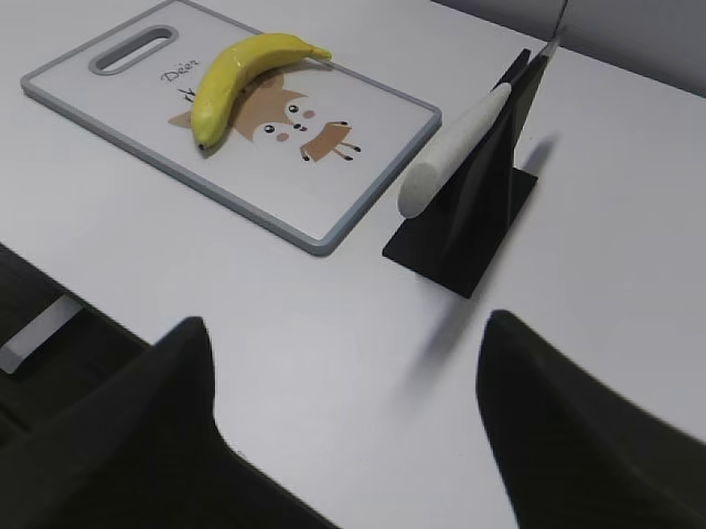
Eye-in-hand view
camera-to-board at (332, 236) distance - 433 mm.
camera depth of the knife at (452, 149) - 301 mm.
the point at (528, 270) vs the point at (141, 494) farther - The point at (528, 270).
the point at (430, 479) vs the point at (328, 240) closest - The point at (430, 479).
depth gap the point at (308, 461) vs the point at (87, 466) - 265 mm.
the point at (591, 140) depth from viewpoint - 538 mm.
